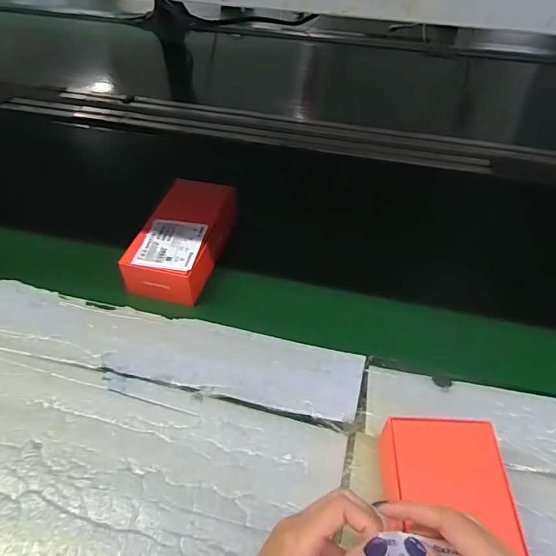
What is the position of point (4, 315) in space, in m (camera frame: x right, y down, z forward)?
(-0.324, 0.044, 0.526)

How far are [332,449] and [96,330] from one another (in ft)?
0.97

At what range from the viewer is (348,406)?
1.519 ft

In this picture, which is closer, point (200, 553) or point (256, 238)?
point (200, 553)

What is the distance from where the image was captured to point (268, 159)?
0.80 meters

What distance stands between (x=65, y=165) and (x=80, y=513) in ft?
2.35

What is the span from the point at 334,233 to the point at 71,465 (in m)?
0.61

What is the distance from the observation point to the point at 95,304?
554 millimetres

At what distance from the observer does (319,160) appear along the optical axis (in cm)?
82.2

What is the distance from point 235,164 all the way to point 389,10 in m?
0.59

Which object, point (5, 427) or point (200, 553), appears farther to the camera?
point (5, 427)

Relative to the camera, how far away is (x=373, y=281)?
2.962 feet

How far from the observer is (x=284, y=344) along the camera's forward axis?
506 mm

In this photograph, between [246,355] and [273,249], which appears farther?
[273,249]

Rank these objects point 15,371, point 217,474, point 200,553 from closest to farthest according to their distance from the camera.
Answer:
point 200,553, point 217,474, point 15,371

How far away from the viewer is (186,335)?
0.52 m

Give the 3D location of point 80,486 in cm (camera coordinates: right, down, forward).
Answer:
(-18.3, 19.3, 41.1)

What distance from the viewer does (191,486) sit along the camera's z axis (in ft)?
1.35

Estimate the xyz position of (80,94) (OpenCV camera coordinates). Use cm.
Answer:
(-39.3, -36.6, 88.6)

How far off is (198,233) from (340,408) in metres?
0.28

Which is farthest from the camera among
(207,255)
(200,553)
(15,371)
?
(207,255)

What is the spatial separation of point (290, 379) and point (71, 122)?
28.30 inches

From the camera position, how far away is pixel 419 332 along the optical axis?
2.730ft
